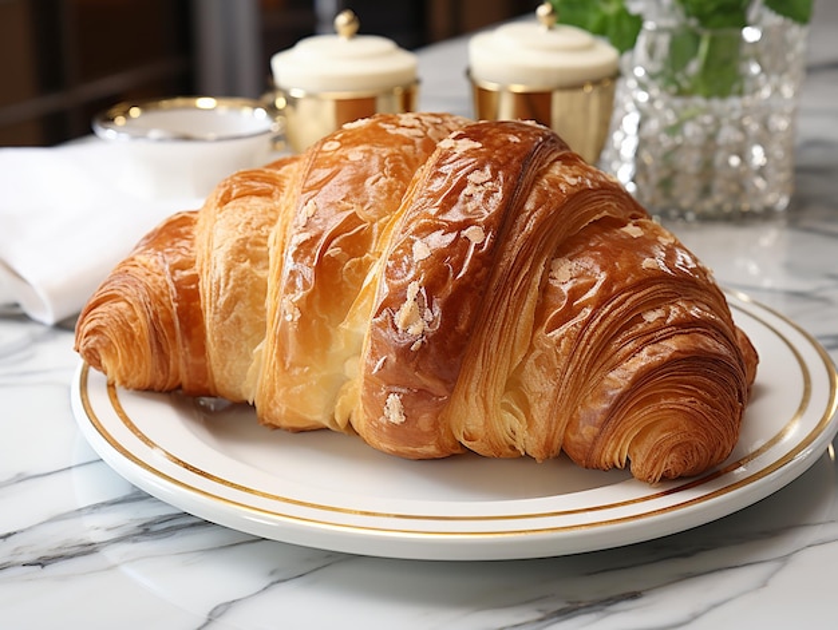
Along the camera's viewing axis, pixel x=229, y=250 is 58.7 cm out.
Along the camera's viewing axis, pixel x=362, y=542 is 51.9 cm out.
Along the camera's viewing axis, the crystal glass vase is 76.9 cm out.
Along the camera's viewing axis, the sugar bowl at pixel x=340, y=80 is 77.9 cm out.
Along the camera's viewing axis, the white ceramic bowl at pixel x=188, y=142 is 75.3 cm out.
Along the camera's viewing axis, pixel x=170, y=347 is 58.8 cm out.
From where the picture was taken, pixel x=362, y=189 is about 57.6 cm away.
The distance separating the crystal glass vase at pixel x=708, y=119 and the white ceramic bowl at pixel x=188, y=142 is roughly 21.2 cm.
